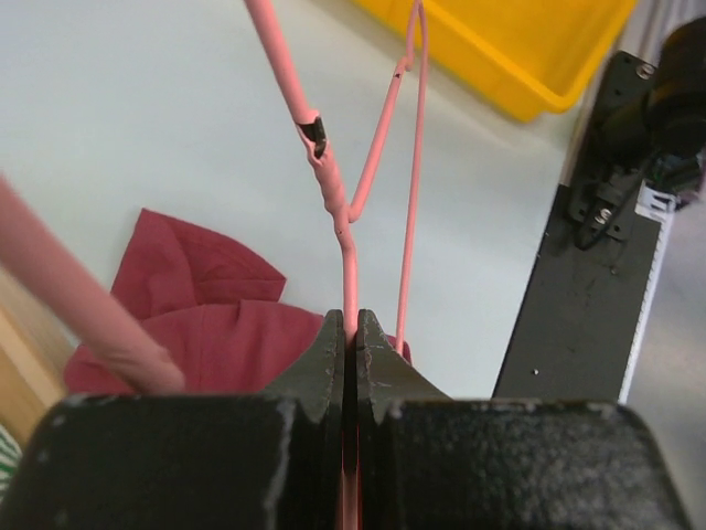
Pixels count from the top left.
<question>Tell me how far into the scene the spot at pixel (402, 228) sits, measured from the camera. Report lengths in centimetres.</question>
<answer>40.0 cm from the camera.</answer>
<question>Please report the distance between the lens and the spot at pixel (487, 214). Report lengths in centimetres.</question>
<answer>The camera is 41.6 cm from the spot at pixel (487, 214).</answer>
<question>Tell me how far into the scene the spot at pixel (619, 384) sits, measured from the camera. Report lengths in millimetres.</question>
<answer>It's roughly 413 mm from the lens.</answer>
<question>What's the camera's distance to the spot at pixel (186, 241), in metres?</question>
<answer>Maybe 0.360 m.</answer>
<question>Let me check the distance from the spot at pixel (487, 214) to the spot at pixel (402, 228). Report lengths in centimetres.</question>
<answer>Around 8.7 cm.</answer>
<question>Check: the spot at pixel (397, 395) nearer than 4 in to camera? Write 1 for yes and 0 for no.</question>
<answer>1</answer>
